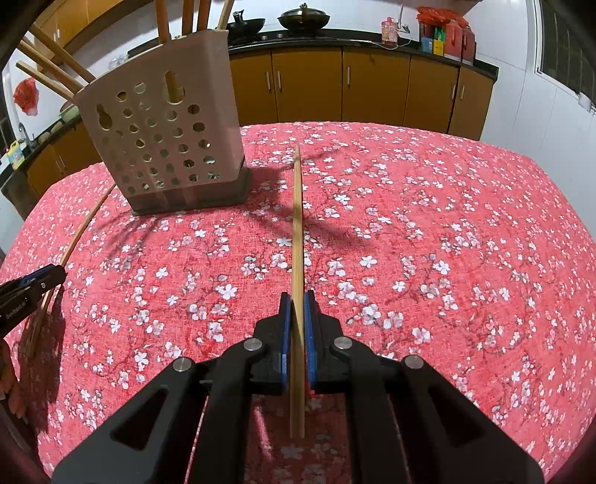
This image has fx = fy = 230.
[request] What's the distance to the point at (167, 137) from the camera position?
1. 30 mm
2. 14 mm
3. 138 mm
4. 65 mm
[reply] 3
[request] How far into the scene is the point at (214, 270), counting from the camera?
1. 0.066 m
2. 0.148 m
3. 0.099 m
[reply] 2
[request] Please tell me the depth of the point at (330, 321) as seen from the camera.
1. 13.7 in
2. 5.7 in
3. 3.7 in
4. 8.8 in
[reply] 3
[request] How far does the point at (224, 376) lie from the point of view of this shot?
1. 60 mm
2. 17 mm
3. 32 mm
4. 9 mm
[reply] 1
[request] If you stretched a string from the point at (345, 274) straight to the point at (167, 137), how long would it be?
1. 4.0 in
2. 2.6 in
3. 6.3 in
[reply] 3
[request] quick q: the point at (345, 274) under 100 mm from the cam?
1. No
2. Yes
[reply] 1
